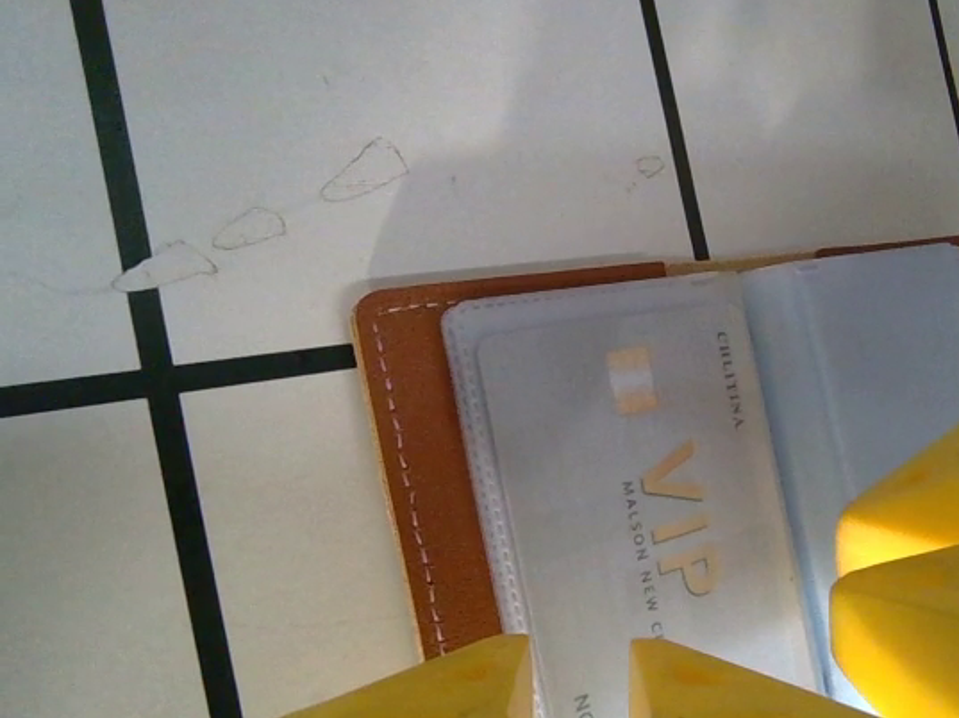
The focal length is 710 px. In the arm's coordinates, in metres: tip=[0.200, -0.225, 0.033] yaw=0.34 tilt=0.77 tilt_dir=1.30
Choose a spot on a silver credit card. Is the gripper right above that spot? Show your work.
Silver credit card: at (625, 500)
Where the gripper would land: (501, 643)
Gap right in the picture ≈ 0.019 m
Gap up in the picture ≈ 0.023 m
Picture right, in the arm's axes = (cos(yaw), sin(yaw)) = (cos(0.34), sin(0.34)) = (0.943, 0.333)
Picture up, in the arm's axes = (-sin(yaw), cos(yaw)) = (-0.333, 0.943)
Move = gap right × picture right + gap up × picture up = 0.019 × (0.943, 0.333) + 0.023 × (-0.333, 0.943) = (0.010, 0.028) m
New position = tip + move = (0.200, -0.225) + (0.010, 0.028) = (0.210, -0.197) m
Length of the move = √(0.010² + 0.028²) = 0.030 m
Lined up (within 0.02 m)? 0.030 ≥ 0.02, so no
